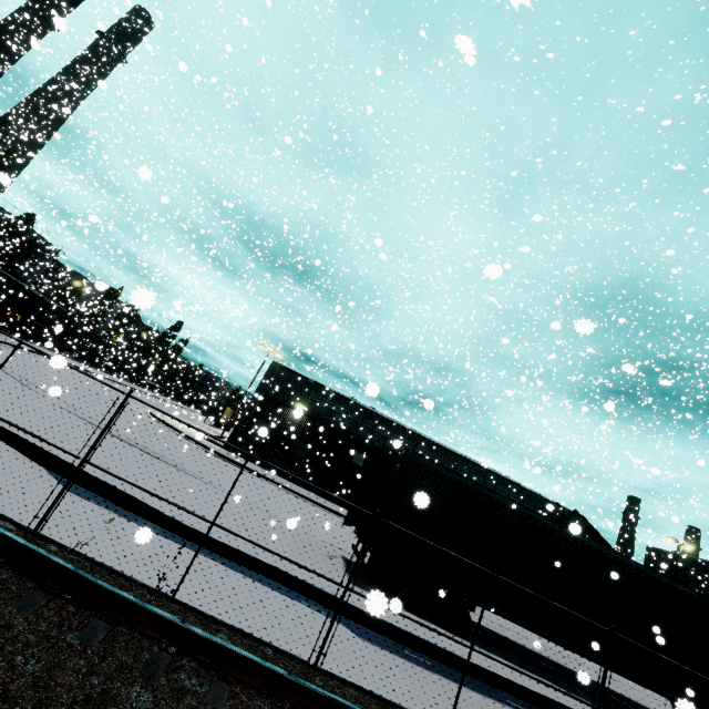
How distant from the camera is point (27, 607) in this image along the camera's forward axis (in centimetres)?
329

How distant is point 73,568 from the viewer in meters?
3.78

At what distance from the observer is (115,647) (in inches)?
132

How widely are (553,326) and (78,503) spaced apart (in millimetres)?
8853

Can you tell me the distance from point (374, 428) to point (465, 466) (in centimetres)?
791

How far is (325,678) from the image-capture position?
4.64m

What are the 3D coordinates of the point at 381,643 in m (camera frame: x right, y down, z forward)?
(0.59, 6.25, 7.68)

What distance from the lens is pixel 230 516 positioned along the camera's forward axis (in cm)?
966

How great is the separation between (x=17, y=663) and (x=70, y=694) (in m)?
0.49

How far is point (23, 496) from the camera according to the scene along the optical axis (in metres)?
5.64

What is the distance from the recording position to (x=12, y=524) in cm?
466

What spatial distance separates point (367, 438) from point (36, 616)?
2701 centimetres

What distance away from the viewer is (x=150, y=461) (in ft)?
37.4

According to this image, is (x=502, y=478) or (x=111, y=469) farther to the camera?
(x=502, y=478)

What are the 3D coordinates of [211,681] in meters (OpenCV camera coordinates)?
(-1.42, 3.23, 3.50)

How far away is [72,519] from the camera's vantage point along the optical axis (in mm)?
5676

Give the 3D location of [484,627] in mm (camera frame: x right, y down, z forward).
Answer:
(4205, 8822, 11453)

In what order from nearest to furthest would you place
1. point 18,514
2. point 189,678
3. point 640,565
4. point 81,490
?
point 189,678, point 18,514, point 81,490, point 640,565

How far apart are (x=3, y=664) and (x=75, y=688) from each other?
0.55 meters

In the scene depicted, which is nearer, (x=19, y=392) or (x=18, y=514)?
(x=18, y=514)

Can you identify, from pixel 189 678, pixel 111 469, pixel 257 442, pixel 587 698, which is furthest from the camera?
pixel 257 442

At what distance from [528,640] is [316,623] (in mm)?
11057

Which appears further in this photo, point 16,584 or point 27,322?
point 27,322
